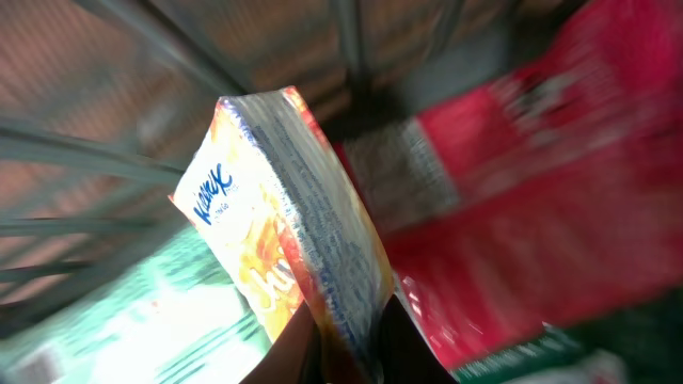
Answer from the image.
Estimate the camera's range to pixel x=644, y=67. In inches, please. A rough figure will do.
~5 in
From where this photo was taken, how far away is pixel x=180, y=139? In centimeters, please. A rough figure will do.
~9 cm
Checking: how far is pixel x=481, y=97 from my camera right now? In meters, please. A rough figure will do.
~0.13 m
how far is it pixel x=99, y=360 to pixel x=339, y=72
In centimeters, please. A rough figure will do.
~14 cm
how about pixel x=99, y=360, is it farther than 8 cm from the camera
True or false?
True
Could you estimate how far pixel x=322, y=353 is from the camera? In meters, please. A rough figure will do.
~0.07 m
